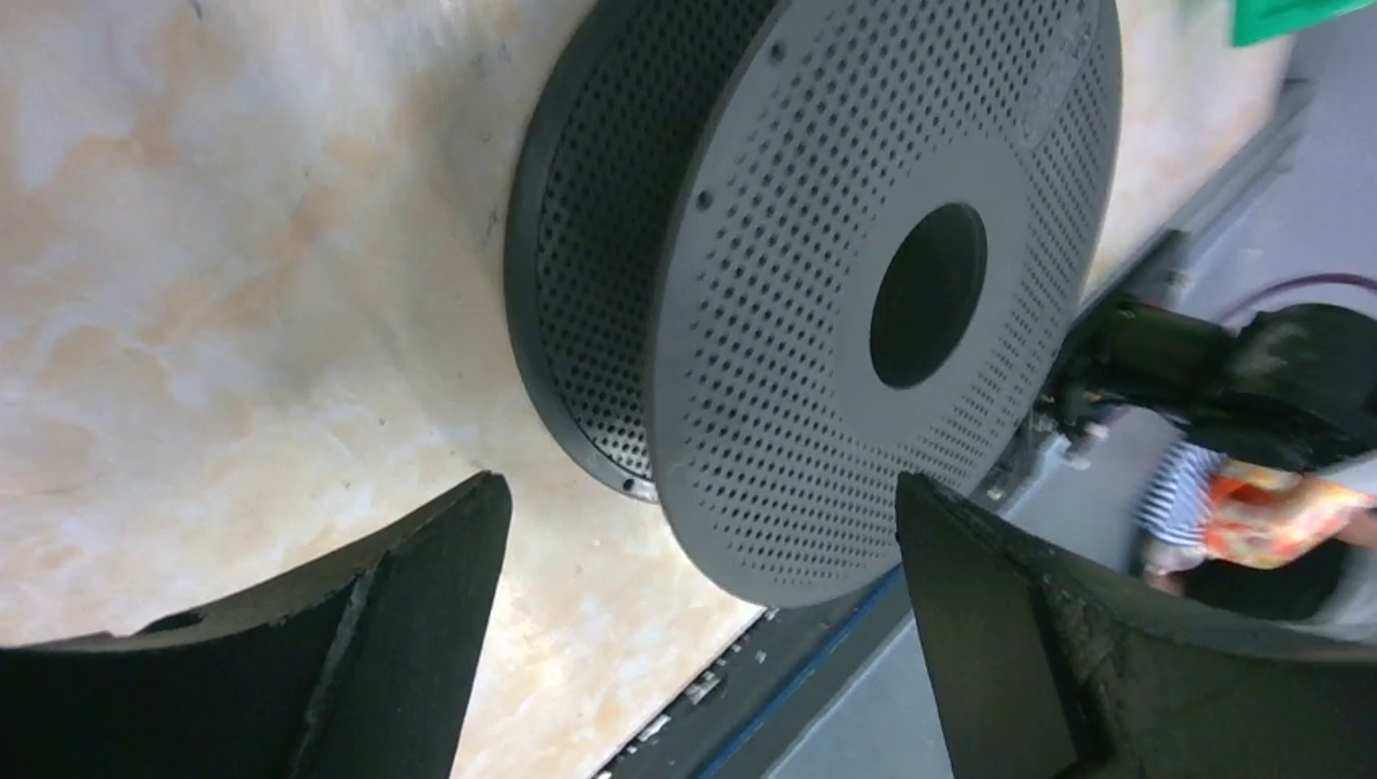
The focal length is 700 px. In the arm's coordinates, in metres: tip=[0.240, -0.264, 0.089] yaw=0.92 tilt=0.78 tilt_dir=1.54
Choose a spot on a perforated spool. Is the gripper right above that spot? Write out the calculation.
Perforated spool: at (905, 109)
Where the gripper would land: (670, 460)
Offset right in the image ≈ 0.064 m
Offset up in the image ≈ 0.070 m
Image right, in the arm's axes = (cos(yaw), sin(yaw)) = (cos(0.92), sin(0.92)) = (0.606, 0.796)
Image up, in the arm's axes = (-sin(yaw), cos(yaw)) = (-0.796, 0.606)
Move = offset right · image right + offset up · image up = 0.064 · (0.606, 0.796) + 0.070 · (-0.796, 0.606) = (-0.017, 0.093) m
Target = tip + move = (0.240, -0.264) + (-0.017, 0.093) = (0.223, -0.171) m
Distance to move = √((-0.017)² + 0.093²) = 0.095 m
Lined up (within 0.02 m)? 0.095 ≥ 0.02, so no
